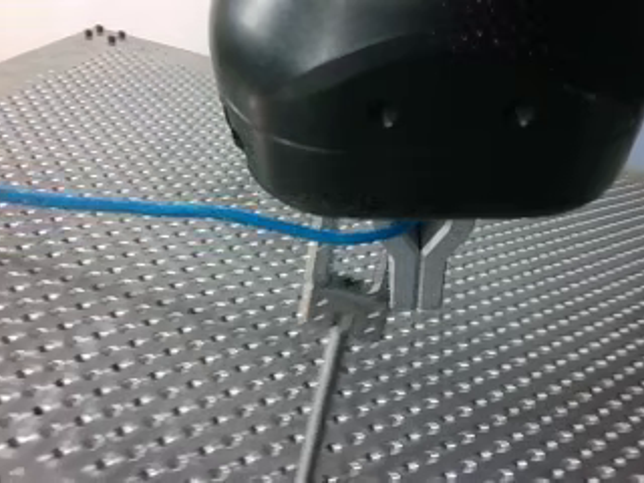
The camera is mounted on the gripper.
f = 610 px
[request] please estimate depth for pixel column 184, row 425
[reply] 30.9 centimeters
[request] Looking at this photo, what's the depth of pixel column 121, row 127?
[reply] 59.4 centimeters
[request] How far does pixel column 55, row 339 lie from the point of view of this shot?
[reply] 34.6 centimeters
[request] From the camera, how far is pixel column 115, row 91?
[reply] 66.9 centimeters
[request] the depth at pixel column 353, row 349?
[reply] 38.3 centimeters
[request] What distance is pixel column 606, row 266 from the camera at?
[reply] 53.6 centimeters
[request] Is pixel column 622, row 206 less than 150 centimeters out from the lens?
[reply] Yes
